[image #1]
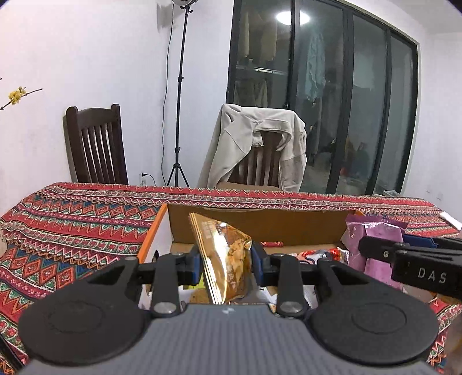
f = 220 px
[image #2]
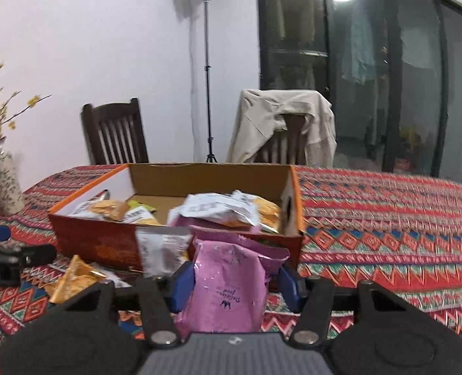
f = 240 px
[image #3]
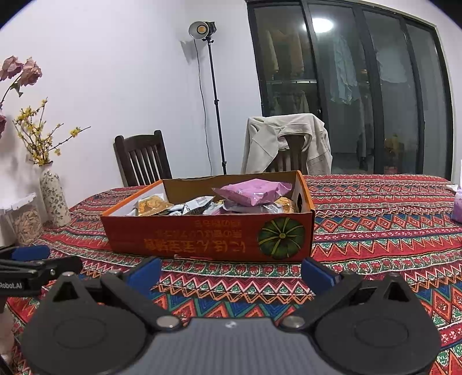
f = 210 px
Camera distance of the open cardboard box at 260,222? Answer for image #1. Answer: 0.328 m
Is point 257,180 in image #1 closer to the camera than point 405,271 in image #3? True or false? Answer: False
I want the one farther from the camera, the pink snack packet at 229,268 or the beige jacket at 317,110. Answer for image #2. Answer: The beige jacket
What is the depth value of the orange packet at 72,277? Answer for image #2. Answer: 0.185 m
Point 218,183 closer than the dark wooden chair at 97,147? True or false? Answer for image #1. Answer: False
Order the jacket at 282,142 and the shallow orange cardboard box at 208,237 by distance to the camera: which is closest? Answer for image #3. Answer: The shallow orange cardboard box
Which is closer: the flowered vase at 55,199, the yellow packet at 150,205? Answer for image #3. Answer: The yellow packet
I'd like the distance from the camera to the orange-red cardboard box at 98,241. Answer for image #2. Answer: 0.251 m
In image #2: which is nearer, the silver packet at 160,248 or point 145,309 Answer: Point 145,309
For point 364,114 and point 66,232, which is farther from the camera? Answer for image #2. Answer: Point 364,114
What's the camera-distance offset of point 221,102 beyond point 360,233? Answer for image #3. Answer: 1.418 m
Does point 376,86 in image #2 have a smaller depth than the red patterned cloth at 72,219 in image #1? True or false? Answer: False
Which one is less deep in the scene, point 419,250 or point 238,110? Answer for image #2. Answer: Point 419,250
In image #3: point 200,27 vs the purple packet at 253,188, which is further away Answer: Point 200,27
